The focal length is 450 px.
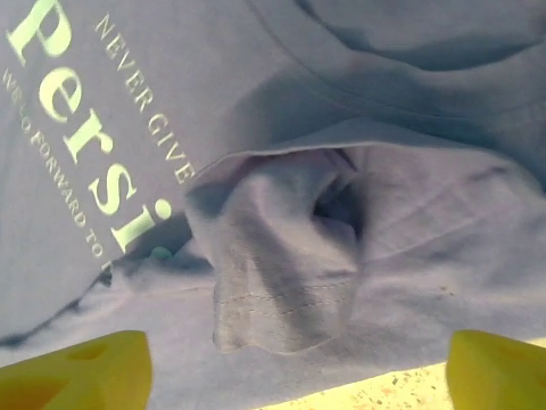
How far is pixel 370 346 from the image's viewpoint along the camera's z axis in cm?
19.2

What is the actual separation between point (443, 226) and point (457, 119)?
1.59 inches

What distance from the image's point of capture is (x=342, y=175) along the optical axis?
0.172 metres

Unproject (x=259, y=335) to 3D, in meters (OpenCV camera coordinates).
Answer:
(-0.005, 0.048, 0.168)

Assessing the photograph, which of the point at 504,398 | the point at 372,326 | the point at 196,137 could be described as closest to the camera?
the point at 504,398

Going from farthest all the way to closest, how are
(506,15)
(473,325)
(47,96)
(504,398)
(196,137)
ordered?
(47,96) > (196,137) > (473,325) > (506,15) > (504,398)

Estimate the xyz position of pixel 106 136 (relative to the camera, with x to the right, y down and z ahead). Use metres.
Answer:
(-0.089, -0.037, 0.239)

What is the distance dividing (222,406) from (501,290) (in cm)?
15.6

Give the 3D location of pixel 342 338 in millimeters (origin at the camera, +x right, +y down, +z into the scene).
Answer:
(31, 59, 197)

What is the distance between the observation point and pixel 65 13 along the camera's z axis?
233 mm

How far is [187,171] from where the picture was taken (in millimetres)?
218

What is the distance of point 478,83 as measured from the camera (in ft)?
0.484

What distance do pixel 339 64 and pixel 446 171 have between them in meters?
0.057

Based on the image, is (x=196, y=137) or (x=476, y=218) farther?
(x=196, y=137)

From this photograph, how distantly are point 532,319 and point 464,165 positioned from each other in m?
0.061

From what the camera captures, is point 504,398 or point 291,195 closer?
point 504,398

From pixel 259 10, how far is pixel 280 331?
0.128 meters

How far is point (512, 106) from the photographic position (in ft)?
0.474

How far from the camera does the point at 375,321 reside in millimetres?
189

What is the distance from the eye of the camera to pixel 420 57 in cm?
15.5

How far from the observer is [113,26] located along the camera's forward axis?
219mm

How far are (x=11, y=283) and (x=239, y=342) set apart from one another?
0.724 ft

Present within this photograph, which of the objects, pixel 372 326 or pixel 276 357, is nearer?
pixel 372 326
